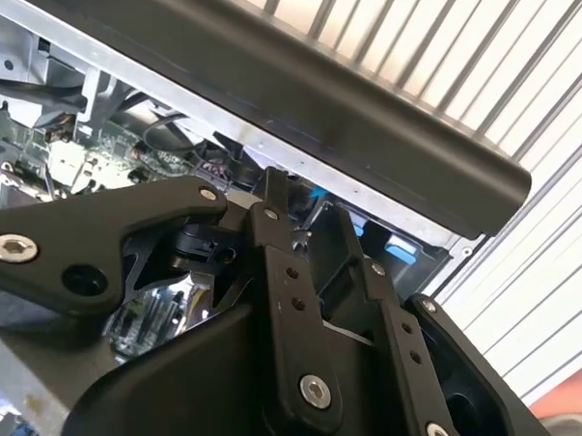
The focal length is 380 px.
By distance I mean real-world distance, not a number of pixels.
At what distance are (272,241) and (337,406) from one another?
0.05 meters

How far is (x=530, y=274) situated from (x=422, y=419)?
357mm

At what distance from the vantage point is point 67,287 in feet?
0.22

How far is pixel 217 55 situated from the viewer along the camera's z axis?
0.16 meters

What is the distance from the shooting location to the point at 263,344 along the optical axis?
0.08 meters

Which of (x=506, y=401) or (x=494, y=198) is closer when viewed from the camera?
(x=506, y=401)

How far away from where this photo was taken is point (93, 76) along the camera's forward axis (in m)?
0.18

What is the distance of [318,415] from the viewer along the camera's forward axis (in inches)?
2.48

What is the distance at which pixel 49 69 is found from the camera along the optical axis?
246 mm

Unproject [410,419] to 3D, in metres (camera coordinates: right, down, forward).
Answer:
(0.022, 0.037, 0.070)

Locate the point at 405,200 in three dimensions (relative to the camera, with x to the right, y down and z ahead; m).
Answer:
(0.052, -0.008, 0.175)

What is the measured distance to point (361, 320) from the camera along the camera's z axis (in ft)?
0.35

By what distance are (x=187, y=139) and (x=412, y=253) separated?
23.1cm

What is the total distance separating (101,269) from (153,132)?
307 mm

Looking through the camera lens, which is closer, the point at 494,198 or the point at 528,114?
the point at 494,198

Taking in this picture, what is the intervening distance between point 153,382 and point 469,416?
0.255 ft

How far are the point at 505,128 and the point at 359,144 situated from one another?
20.3 centimetres

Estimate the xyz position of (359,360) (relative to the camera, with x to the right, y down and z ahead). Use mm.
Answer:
(16, 33, 89)

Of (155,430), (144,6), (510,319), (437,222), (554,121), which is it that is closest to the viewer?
(155,430)

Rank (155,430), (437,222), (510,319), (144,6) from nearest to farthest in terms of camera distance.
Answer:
(155,430) → (144,6) → (437,222) → (510,319)

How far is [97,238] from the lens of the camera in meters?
0.08

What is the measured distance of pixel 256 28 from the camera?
6.25 inches

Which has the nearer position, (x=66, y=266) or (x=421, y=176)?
(x=66, y=266)
